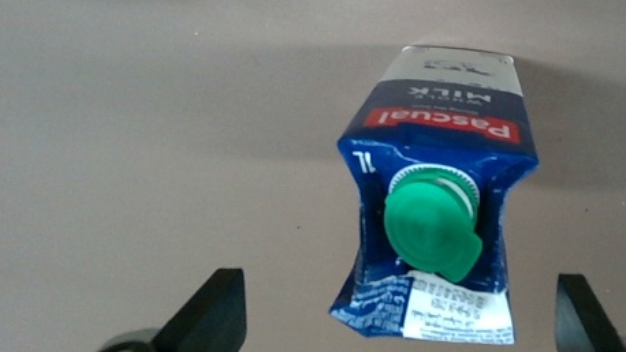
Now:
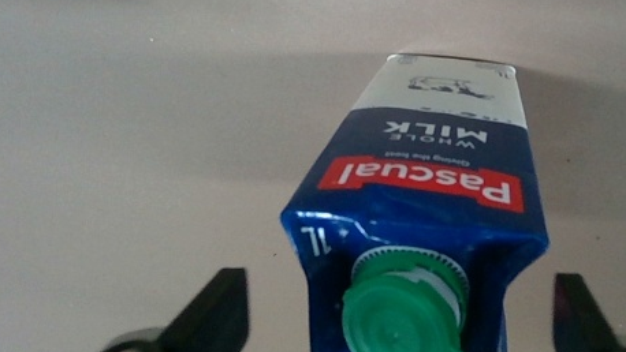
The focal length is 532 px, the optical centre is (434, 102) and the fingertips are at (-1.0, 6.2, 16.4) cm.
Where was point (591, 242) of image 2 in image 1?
[580, 213]
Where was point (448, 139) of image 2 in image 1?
[460, 99]
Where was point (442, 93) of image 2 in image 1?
[452, 71]
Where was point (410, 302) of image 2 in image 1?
[436, 200]
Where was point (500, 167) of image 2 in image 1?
[502, 116]
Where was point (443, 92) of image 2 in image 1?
[453, 70]
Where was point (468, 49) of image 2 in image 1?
[472, 42]
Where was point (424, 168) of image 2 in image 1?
[443, 114]
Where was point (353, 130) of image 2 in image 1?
[384, 93]
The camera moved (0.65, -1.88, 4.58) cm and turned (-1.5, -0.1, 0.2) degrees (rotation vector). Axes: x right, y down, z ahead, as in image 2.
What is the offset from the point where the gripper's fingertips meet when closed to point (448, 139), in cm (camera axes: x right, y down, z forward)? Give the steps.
Same point in image 1: (460, 99)
Lens distortion: small
With the camera's turn undone = (460, 99) rotated by (1.5, 0.1, -0.2) degrees = (461, 85)
Shift in y = 85 - 139 = -54 px
Pixels from centre = 85 - 102 = -17 px
Depth = (focal length * move down - pixels from centre * move ahead) / shift = (532 * (-1.88) - (-17) * 4.58) / (-54) = (-1000.16 - (-77.86)) / (-54) = -922.3 / (-54) = 17.1 cm
Right of the camera = (x - centre x) * depth / focal length = (448 - 434) * 17.1 / 532 = 0.5 cm
Down from the camera = (y - centre y) * depth / focal length = (139 - 102) * 17.1 / 532 = 1.2 cm
Offset = (right, down, depth) - fingertips = (0.5, 1.2, 17.1) - (-1.0, 6.2, 16.4) = (1.5, -5.0, 0.7) cm
Between the fingers? no
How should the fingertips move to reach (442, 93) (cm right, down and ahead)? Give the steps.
Same point in image 1: (452, 71)
Lens distortion: small
With the camera's turn undone = (452, 71) rotated by (1.5, 0.1, -0.2) degrees = (453, 57)
Shift in y = 57 - 93 = -36 px
Pixels from centre = 57 - 102 = -45 px
Depth = (focal length * move down - pixels from centre * move ahead) / shift = (532 * (-1.88) - (-45) * 4.58) / (-36) = (-1000.16 - (-206.1)) / (-36) = -794.06 / (-36) = 22.1 cm
Right of the camera = (x - centre x) * depth / focal length = (442 - 434) * 22.1 / 532 = 0.3 cm
Down from the camera = (y - centre y) * depth / focal length = (93 - 102) * 22.1 / 532 = -0.4 cm
Offset = (right, down, depth) - fingertips = (0.3, -0.4, 22.1) - (-1.0, 6.2, 16.4) = (1.3, -6.6, 5.7) cm
Between the fingers? no
